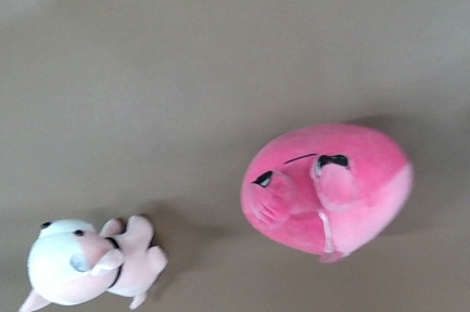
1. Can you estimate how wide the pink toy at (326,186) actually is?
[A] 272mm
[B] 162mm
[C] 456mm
B
